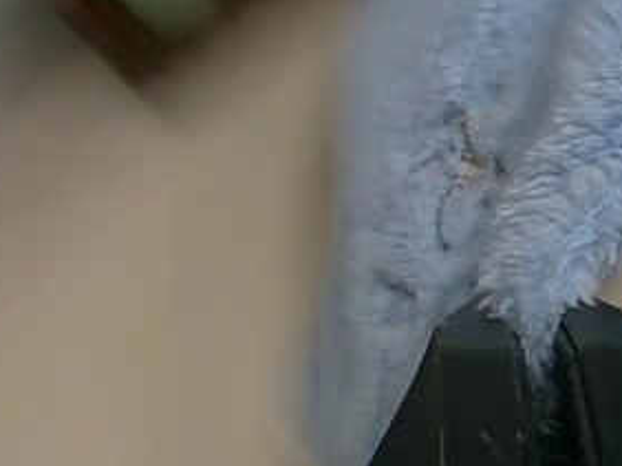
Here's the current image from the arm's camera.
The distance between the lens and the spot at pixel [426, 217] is 0.110 m.
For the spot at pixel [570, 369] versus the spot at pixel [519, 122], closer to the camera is the spot at pixel [570, 369].
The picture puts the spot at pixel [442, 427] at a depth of 0.070 m.
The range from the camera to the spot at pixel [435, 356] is 0.078 m.
